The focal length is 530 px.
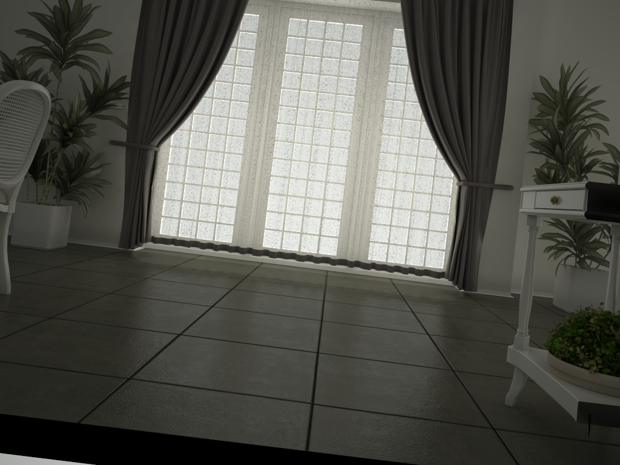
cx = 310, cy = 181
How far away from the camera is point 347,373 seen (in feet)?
6.89

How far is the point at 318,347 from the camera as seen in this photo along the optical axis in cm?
242

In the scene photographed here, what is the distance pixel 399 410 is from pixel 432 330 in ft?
4.32

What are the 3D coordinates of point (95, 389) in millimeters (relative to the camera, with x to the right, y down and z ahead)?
(-664, 644, 1658)

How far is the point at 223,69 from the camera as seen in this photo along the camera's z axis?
4803 mm

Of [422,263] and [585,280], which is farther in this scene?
[422,263]

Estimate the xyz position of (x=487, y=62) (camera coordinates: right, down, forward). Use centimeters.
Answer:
(150, -101, 453)

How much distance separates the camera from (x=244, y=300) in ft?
10.7

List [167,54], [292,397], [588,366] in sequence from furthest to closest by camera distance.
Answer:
[167,54]
[292,397]
[588,366]

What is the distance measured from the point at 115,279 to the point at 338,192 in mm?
2089

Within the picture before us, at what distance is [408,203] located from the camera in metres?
4.74

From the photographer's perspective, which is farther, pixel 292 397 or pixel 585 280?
pixel 585 280

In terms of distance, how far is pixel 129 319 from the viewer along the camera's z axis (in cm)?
250

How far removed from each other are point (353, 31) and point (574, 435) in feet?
12.4

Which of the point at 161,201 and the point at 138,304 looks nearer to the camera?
the point at 138,304

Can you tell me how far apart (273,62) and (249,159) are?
3.10ft

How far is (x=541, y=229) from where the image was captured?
499 centimetres

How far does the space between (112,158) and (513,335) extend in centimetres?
366

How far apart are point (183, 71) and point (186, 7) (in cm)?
57

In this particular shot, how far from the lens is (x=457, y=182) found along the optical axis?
4.49 meters

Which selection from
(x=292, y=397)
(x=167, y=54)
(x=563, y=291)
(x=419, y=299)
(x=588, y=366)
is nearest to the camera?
(x=588, y=366)

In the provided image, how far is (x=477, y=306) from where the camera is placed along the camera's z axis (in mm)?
4021

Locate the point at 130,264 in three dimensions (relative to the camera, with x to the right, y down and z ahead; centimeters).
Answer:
(-137, 63, 408)
